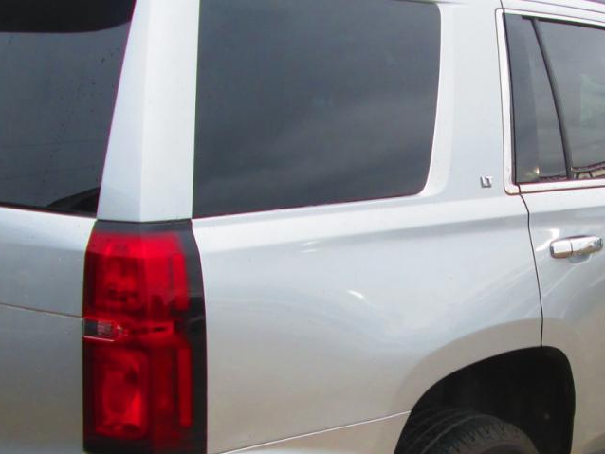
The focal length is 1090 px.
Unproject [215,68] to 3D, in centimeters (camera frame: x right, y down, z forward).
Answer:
(-18, -33, 232)

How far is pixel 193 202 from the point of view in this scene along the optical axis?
2226 millimetres

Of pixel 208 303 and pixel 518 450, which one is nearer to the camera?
pixel 208 303

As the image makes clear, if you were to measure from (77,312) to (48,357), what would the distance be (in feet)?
0.40

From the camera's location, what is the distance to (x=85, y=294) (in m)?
2.16

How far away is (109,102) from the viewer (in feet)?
7.31

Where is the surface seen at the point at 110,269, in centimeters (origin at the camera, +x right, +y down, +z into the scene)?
(-36, 8, 214)

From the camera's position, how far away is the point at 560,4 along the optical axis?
3409mm

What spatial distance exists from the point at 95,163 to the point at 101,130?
0.22 ft

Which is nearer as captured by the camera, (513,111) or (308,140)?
(308,140)

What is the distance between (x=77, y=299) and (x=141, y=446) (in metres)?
0.31

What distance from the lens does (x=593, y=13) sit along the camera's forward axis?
3552 mm

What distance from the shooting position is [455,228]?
2.71 meters

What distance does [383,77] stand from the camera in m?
2.70

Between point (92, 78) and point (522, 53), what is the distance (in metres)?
1.38

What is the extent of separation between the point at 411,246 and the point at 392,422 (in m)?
0.42

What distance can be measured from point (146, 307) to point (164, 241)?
133 mm

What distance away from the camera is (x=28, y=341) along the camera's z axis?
2.24 m

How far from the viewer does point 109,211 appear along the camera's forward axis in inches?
85.6

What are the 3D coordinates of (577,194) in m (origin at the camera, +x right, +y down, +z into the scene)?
(0.81, -0.10, 3.17)

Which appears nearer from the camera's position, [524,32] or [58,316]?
[58,316]
